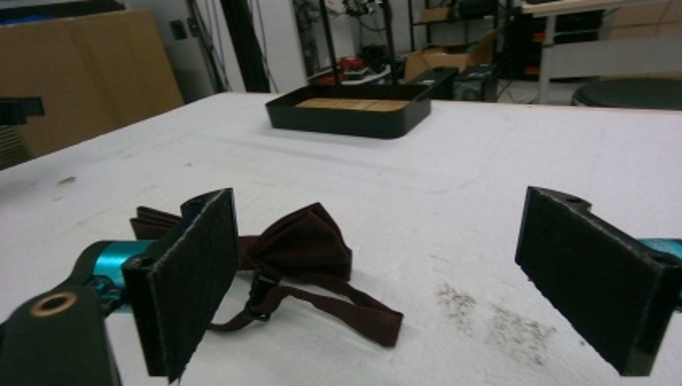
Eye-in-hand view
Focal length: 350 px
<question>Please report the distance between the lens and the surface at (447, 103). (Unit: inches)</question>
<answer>17.0 in</answer>
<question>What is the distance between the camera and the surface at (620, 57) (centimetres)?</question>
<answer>151.2 cm</answer>
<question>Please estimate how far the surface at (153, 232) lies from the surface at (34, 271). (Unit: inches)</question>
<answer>6.2 in</answer>
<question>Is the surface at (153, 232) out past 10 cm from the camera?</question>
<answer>Yes</answer>
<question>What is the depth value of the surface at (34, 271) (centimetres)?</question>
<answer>25.8 cm</answer>
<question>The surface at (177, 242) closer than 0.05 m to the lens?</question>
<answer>No</answer>
